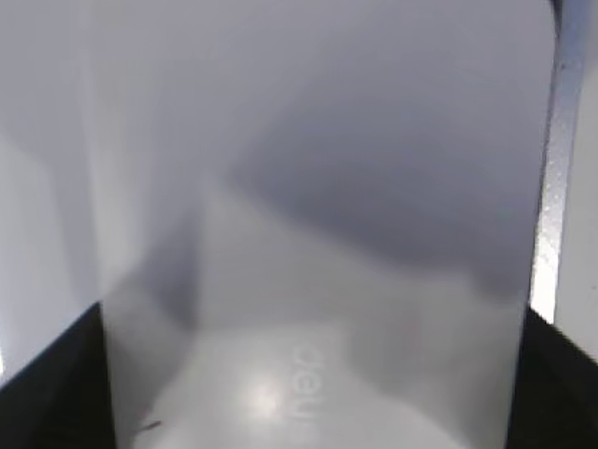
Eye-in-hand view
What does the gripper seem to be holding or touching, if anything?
a blurry whitish-grey object
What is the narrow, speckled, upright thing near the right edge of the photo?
It looks like a shiny silvery strip or edge, possibly metal, but it is too blurry to be sure.
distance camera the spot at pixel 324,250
98 mm, roughly.
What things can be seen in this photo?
large pale object with faint raised lettering, dark gripper parts, silvery strip, small dark mark
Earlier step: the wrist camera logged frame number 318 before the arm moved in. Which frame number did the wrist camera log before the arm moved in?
The wrist camera logged frame number 318.
